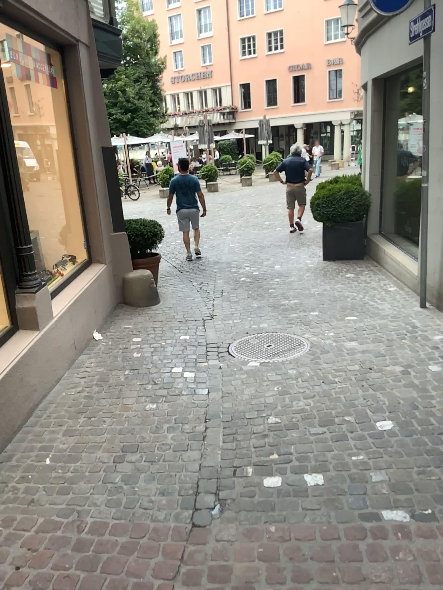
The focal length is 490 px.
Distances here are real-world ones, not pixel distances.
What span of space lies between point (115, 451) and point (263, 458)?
34.2 inches

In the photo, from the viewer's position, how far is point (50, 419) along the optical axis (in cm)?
323

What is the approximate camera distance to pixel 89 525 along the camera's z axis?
2.26 m

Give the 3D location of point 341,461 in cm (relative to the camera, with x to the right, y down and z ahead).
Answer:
(65, 93, 264)

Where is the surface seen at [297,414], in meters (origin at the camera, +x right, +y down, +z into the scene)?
(0.50, 0.82, 3.16)

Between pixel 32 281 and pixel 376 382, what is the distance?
2652mm

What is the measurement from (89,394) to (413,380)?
91.7 inches

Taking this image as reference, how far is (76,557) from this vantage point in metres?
2.07

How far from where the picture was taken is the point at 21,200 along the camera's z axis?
11.7ft

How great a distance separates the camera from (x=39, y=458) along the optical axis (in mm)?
2816

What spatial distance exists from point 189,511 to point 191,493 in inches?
5.6

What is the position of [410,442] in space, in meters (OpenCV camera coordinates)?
(1.06, 0.86, 2.72)

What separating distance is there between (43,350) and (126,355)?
0.97 m

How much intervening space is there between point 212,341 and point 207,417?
4.73 feet

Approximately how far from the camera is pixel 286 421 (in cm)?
309

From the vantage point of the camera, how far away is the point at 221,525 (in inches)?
88.2

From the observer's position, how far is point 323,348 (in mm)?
4266

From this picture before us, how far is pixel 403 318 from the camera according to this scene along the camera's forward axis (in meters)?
4.78
